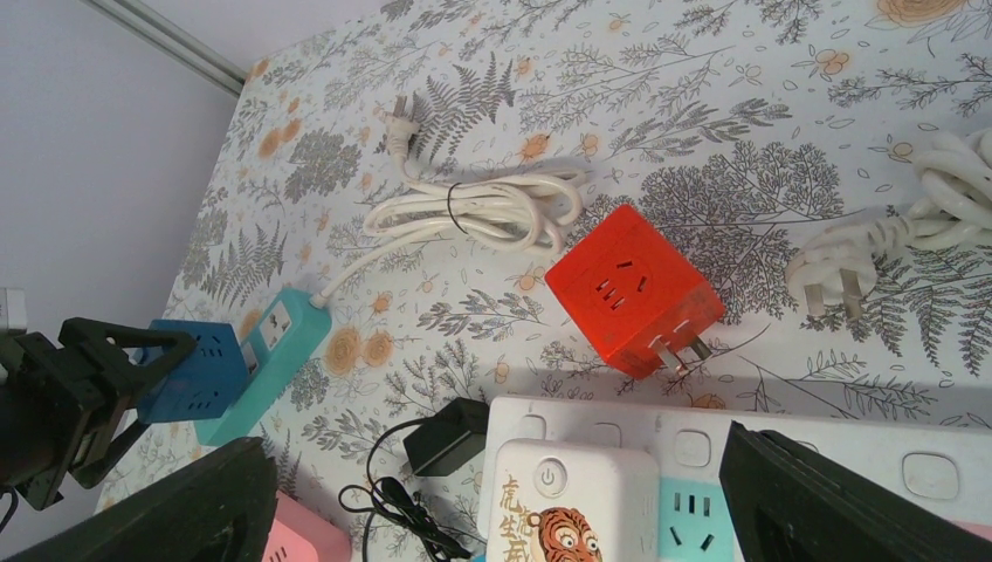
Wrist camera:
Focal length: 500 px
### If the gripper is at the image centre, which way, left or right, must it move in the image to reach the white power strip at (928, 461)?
Right.

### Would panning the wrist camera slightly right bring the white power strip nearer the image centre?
Yes.

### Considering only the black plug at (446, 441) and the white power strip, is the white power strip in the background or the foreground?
The foreground.

